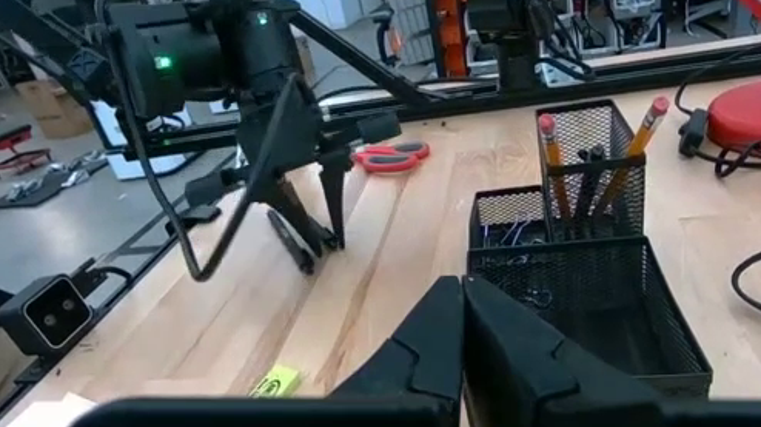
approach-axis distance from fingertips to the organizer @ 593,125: 23.8 cm
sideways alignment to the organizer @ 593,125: Right by 11.3 cm
